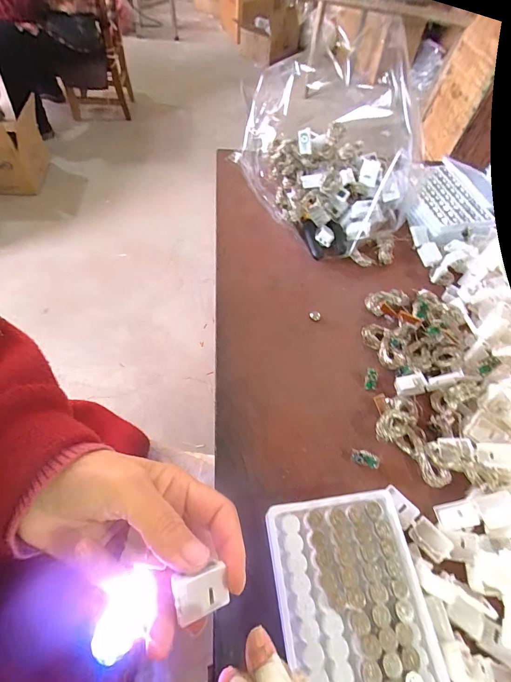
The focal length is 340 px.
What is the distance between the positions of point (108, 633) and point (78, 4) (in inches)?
86.79

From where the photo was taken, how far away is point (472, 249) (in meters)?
0.406

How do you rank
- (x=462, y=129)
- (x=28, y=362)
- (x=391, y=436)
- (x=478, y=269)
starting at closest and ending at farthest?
(x=28, y=362) → (x=391, y=436) → (x=478, y=269) → (x=462, y=129)

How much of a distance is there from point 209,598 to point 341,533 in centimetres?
10.6

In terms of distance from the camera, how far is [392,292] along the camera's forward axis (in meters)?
0.383

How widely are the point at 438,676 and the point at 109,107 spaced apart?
2529 mm

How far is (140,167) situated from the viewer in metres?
1.746

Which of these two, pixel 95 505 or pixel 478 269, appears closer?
pixel 95 505

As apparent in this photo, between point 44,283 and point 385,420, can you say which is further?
point 44,283

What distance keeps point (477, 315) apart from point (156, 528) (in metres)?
0.388

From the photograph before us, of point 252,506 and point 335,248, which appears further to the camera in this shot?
point 335,248

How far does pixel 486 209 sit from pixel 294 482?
43.9cm

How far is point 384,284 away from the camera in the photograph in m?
0.400

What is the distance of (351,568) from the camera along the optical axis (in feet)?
0.738

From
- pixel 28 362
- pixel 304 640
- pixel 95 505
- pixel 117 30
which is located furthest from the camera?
pixel 117 30

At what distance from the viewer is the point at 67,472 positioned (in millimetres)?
187

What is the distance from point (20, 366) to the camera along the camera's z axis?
0.758ft

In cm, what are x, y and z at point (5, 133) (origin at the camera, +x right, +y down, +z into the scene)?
(-100.9, -83.8, 136.1)

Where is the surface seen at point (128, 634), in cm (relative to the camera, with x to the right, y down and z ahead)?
(-6.7, 15.4, 17.7)

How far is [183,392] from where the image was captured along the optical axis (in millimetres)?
1071

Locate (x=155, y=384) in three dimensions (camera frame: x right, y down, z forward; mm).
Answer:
(-313, 134, 1050)

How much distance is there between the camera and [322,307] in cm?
37.4

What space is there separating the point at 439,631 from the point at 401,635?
33 mm
